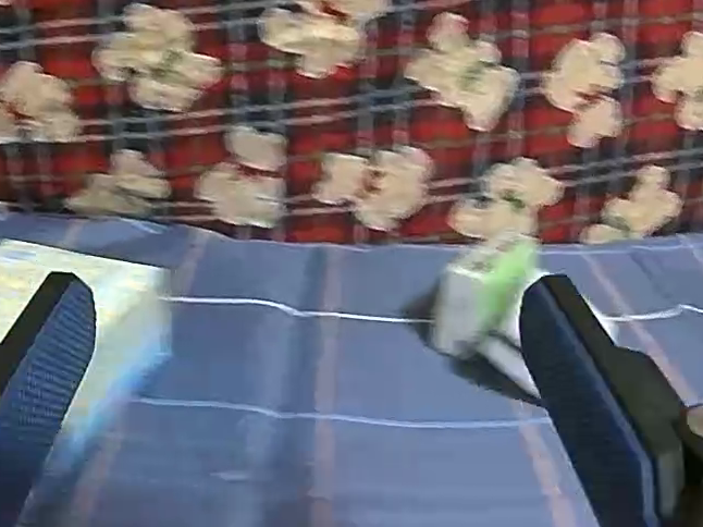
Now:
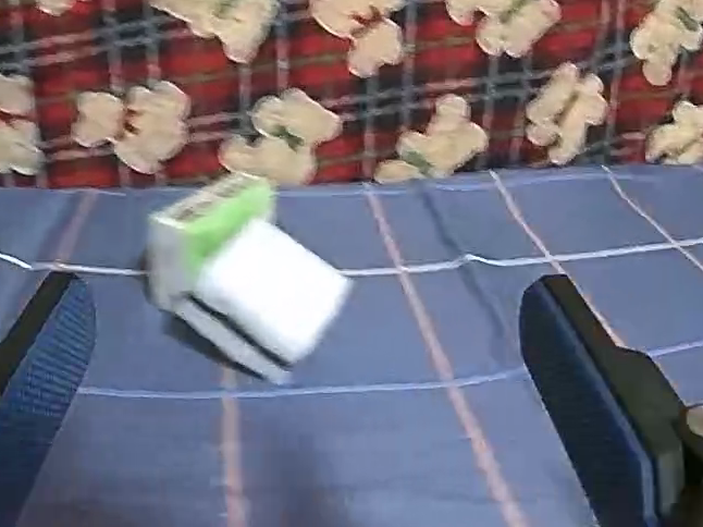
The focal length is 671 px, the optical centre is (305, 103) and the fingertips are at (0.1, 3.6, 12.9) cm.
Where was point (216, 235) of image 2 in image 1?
[502, 286]
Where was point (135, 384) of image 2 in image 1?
[430, 417]
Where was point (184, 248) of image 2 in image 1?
[478, 297]
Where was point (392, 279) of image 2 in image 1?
[627, 325]
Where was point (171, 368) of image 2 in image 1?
[467, 402]
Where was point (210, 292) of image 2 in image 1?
[511, 335]
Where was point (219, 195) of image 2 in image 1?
[499, 250]
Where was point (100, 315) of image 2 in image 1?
[389, 357]
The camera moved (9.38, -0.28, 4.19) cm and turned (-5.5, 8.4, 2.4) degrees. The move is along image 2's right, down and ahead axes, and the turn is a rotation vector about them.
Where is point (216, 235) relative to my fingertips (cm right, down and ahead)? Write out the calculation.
Same point in image 1: (502, 286)
Lens distortion: too large to triangulate
Depth by eye ≈ 28.8 cm
Right of the camera ≈ -3.9 cm
Down from the camera ≈ 5.8 cm
Offset = (right, down, depth) − fingertips = (-3.9, 5.8, 28.8) − (0.1, 3.6, 12.9) = (-4.0, 2.2, 15.9) cm
Is that point where the fingertips would close? no
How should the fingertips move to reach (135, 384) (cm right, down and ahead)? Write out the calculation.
Same point in image 1: (430, 417)
Lens distortion: too large to triangulate
Depth by eye ≈ 24.8 cm
Right of the camera ≈ -6.9 cm
Down from the camera ≈ 11.3 cm
Offset = (right, down, depth) − fingertips = (-6.9, 11.3, 24.8) − (0.1, 3.6, 12.9) = (-7.0, 7.7, 11.9) cm
Is that point where the fingertips would close? no
